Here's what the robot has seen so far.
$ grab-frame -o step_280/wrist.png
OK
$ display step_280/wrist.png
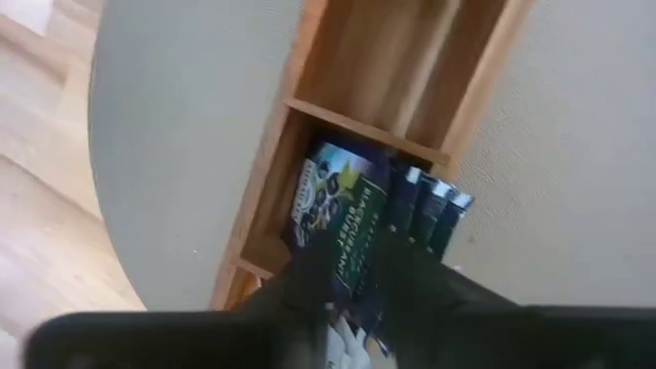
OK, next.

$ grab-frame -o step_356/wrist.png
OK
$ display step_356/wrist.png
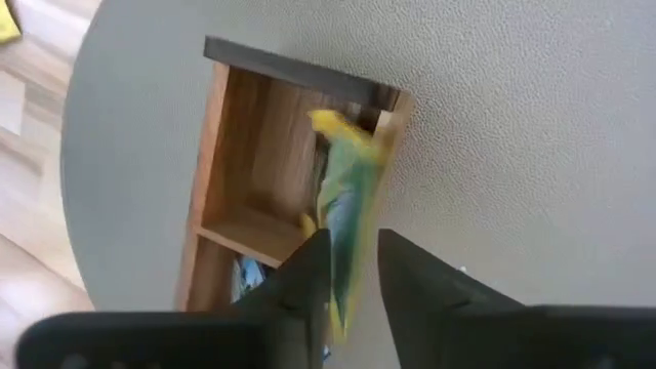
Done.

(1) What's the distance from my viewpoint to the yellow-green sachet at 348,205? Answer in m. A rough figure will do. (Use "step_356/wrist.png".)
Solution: About 0.13 m from the camera.
